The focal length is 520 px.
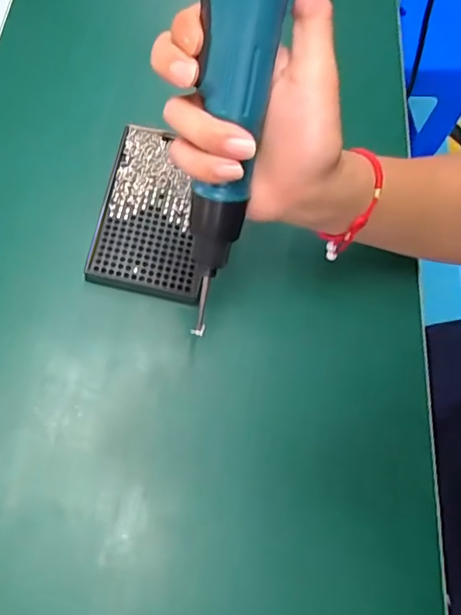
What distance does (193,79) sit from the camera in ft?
0.810

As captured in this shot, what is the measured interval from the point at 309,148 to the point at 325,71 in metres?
0.038

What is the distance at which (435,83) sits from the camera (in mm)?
860

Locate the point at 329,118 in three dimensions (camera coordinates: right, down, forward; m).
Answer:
(0.048, -0.096, 0.255)

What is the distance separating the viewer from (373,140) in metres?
0.999

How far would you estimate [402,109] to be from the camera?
946 millimetres

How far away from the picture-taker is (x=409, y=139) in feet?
3.346

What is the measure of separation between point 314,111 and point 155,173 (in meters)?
0.195

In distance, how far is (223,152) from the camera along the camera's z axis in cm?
25.9

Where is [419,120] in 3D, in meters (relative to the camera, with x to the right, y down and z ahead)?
(0.342, -0.354, 0.966)

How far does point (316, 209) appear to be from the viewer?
30.1cm

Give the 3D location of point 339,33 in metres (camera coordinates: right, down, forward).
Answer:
(0.176, -0.450, 0.810)

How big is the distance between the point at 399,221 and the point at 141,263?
0.624ft

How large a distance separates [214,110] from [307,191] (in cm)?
6.7

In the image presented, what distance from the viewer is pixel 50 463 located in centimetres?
96.0

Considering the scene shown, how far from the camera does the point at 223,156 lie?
260 mm
